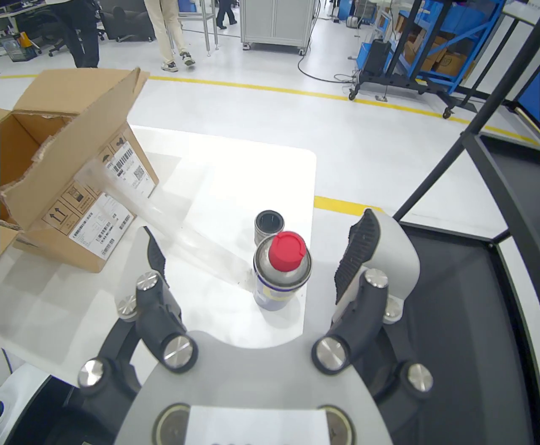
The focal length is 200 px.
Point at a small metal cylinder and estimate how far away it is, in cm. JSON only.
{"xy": [268, 223], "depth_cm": 35.7}
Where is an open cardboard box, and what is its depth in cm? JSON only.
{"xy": [63, 168], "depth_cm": 23.9}
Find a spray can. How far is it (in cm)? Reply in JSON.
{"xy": [282, 269], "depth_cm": 19.6}
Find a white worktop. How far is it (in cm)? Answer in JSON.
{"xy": [219, 177], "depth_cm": 49.3}
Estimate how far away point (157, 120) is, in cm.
171.5
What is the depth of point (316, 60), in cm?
260.9
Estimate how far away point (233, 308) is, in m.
0.331
